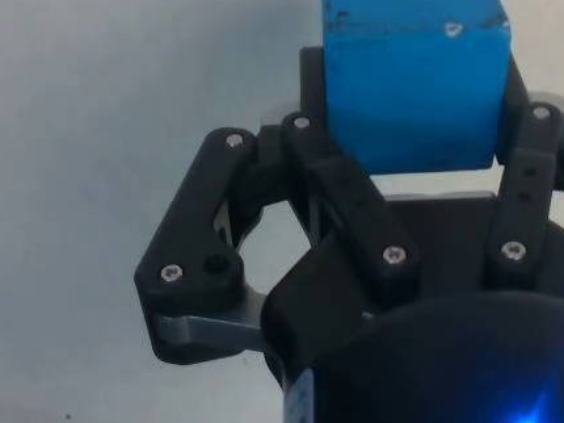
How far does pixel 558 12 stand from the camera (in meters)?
0.356

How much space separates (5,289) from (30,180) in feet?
0.274

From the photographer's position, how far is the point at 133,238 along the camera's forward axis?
446 mm

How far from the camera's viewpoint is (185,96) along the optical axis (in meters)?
0.388

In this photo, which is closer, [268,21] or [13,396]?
[268,21]

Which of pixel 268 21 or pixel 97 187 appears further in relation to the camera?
pixel 97 187

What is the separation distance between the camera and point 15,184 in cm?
42.4

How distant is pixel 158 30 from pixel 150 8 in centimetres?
1.1

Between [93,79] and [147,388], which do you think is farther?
[147,388]

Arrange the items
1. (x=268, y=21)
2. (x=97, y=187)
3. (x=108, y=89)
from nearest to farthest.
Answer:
(x=268, y=21) → (x=108, y=89) → (x=97, y=187)

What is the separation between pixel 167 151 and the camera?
40.9 centimetres

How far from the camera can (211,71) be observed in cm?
37.9

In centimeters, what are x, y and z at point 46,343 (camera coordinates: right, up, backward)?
(-14.4, -8.1, -50.0)

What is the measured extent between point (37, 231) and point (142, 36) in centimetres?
13.8

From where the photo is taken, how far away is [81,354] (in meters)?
0.505

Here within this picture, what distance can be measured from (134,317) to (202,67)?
177mm

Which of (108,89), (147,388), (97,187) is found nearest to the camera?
(108,89)

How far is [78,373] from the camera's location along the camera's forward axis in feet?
1.696

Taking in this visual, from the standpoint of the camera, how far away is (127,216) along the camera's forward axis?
0.436 meters

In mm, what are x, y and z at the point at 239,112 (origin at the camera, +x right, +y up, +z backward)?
(-21, 49, -393)

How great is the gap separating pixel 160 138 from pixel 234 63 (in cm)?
5.8

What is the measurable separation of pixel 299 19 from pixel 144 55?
0.246 feet

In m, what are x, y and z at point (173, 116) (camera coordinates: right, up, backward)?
(-0.053, 0.047, -0.395)
